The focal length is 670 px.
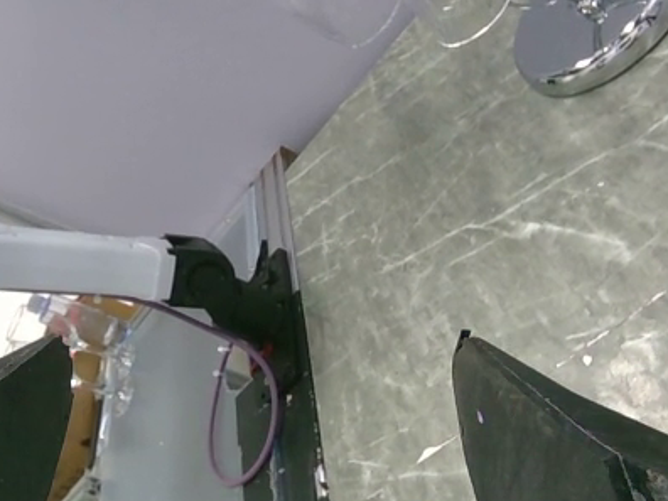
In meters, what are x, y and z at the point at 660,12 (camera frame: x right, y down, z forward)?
(0.228, -0.167, 0.484)

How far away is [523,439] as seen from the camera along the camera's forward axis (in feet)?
0.351

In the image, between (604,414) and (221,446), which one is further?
(221,446)

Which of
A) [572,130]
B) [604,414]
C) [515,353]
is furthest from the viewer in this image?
[572,130]

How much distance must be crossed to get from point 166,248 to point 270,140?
13.20 inches

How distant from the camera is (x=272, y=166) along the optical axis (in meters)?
0.947

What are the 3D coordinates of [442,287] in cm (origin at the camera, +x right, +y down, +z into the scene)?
(9.0, 3.1, 56.2)

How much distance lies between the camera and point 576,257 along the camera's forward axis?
0.467 metres

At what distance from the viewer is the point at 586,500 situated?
85 mm

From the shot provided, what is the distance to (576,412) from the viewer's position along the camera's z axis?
9.9cm

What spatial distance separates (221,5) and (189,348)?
1.490ft

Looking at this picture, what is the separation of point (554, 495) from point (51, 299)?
1.114 m

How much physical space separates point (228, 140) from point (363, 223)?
31.3 centimetres

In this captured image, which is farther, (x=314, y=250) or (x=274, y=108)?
(x=274, y=108)

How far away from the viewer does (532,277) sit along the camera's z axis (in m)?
0.490

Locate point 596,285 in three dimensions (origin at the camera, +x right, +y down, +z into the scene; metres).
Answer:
(0.170, 0.023, 0.443)

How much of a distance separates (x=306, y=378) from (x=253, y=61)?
0.425m

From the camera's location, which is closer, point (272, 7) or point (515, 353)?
point (515, 353)

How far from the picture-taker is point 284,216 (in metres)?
0.856

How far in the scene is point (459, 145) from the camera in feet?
2.048

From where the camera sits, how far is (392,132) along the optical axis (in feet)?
2.398

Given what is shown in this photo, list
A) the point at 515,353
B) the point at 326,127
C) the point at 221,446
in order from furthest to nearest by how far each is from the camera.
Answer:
1. the point at 326,127
2. the point at 221,446
3. the point at 515,353

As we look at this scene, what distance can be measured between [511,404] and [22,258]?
56.4 centimetres
